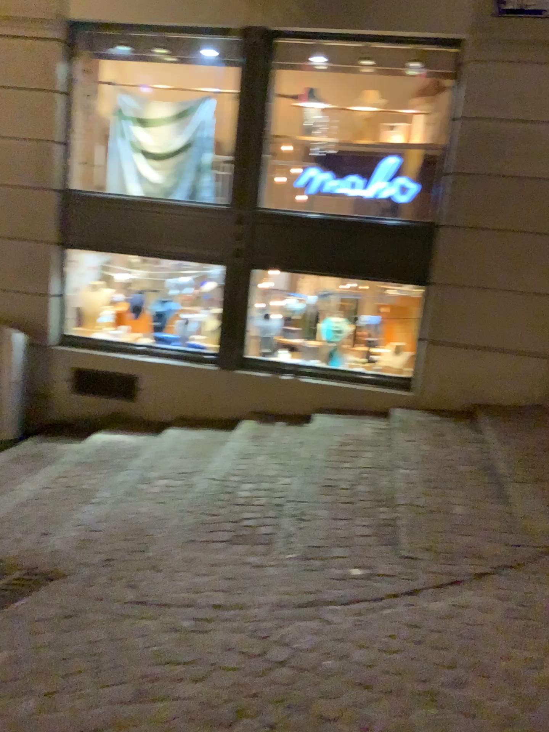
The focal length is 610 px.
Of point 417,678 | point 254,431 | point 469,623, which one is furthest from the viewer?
point 254,431

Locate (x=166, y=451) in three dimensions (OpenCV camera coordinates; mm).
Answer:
(-823, 718, 4656)

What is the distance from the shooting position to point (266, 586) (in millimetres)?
2701

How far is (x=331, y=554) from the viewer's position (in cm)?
295

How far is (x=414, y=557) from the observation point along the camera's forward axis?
2873 mm

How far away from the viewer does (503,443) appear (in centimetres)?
425

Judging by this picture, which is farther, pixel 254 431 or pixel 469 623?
pixel 254 431

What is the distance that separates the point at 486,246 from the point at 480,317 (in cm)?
57

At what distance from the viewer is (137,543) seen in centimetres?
317

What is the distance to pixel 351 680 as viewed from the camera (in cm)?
204

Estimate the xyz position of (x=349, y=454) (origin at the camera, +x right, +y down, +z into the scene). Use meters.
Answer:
(0.53, 0.68, 4.30)

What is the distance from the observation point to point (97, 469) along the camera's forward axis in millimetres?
4363

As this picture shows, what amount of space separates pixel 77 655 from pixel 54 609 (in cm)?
40

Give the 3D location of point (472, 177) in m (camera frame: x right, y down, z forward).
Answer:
(1.59, -1.45, 4.88)

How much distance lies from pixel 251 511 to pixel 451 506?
1123 mm

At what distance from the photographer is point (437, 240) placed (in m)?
4.98

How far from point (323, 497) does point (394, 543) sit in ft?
2.23

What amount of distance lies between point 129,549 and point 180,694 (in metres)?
1.21

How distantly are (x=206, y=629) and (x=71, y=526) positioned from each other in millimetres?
1345

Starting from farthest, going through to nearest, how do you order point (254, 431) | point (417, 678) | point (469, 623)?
point (254, 431) > point (469, 623) > point (417, 678)

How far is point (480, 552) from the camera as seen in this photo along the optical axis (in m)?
2.90

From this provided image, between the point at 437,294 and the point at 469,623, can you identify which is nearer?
the point at 469,623
